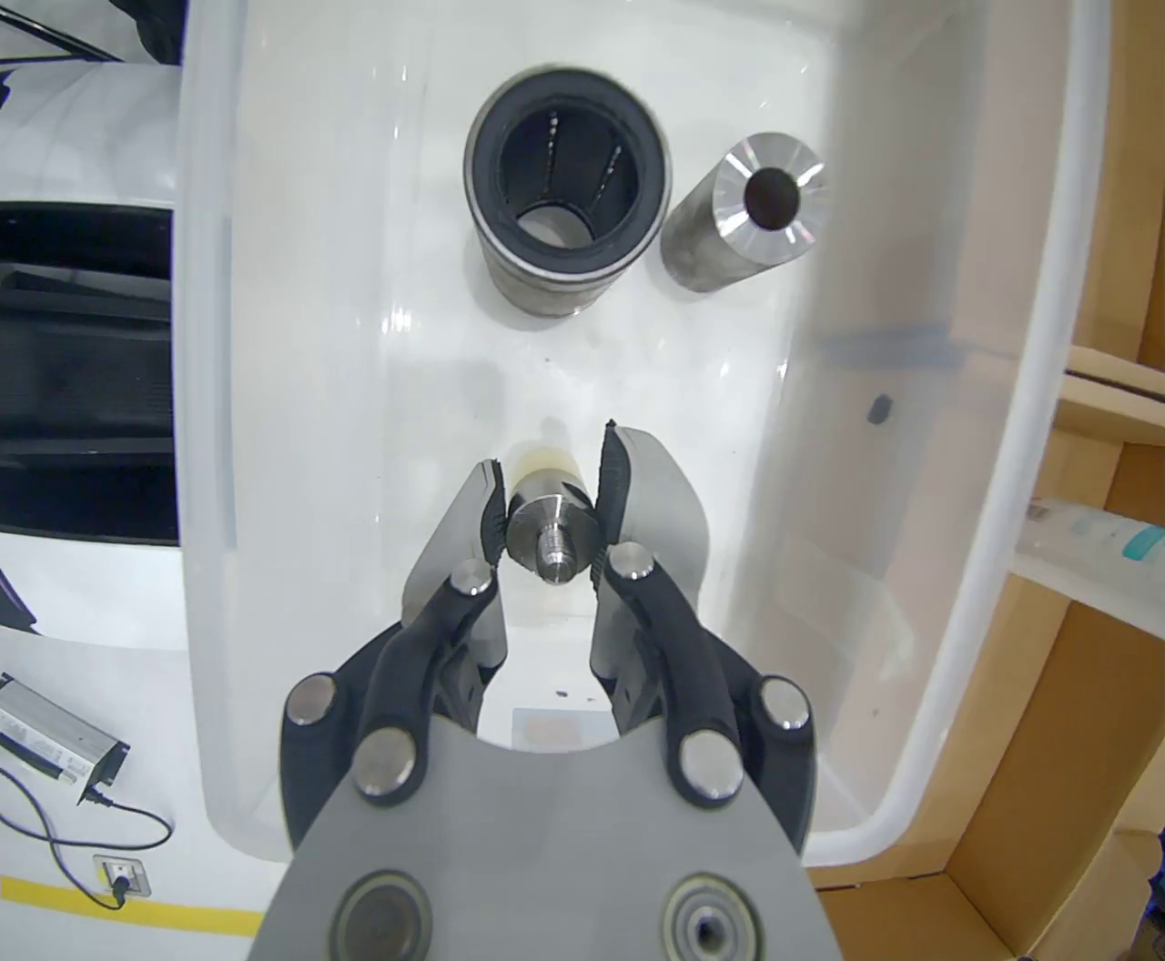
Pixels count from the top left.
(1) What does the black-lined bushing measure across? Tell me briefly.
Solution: Maybe 5.0 centimeters.
